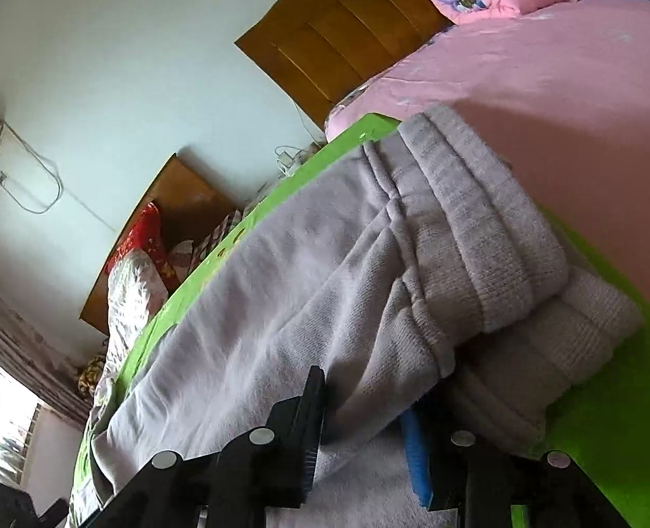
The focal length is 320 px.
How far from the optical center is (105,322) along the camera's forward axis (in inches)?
77.58

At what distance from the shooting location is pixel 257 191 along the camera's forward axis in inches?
66.50

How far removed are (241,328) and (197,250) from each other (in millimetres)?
1575

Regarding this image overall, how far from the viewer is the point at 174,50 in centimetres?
122.0

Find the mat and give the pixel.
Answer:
(634, 421)

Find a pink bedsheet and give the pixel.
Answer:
[587,89]

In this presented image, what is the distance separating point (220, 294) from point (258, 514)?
0.183 meters

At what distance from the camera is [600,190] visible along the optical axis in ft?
0.654

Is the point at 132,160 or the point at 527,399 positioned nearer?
the point at 527,399

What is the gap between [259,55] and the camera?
122.6 cm

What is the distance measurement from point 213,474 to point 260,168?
5.539 ft

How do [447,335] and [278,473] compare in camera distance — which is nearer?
[278,473]

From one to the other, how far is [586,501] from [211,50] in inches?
69.57

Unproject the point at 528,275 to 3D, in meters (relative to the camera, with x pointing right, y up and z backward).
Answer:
(0.070, -0.002, -0.095)

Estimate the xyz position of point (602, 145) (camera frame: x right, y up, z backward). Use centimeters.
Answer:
(27.8, 13.4, -22.1)

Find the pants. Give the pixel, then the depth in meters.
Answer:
(269, 286), 0.212 meters

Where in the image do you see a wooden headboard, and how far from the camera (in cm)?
(342, 42), 117.3 cm

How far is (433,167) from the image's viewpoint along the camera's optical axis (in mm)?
151

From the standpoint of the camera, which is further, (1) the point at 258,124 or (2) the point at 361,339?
(1) the point at 258,124

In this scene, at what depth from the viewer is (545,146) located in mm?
280

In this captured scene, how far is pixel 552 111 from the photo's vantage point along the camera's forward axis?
0.307 metres
